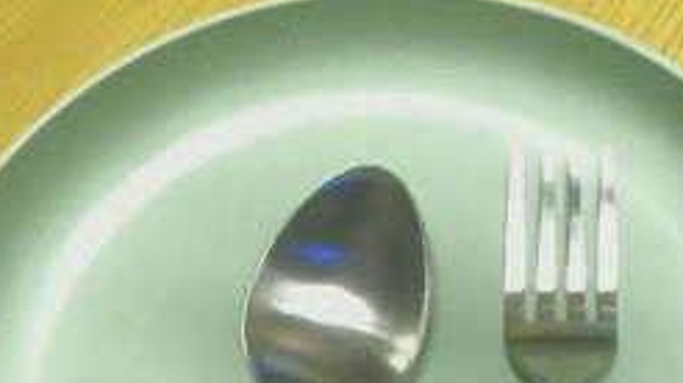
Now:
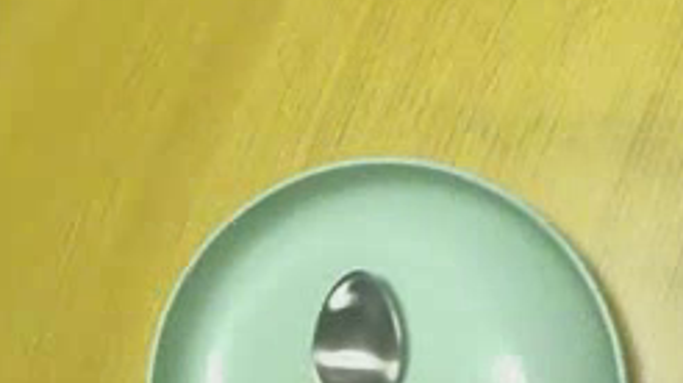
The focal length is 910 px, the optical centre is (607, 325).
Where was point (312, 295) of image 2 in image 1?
[273, 200]
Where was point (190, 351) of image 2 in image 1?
[9, 268]
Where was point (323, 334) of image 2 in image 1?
[280, 269]
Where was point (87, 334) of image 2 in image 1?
out of view
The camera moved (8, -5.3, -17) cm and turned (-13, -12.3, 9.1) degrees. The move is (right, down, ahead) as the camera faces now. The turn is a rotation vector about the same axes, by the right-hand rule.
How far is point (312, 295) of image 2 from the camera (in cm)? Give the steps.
In image 1: (273, 200)
Lens distortion: too large to triangulate
Depth: about 36.7 cm
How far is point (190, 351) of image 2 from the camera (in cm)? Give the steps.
In image 1: (9, 268)
Lens distortion: too large to triangulate
Depth: about 35.8 cm
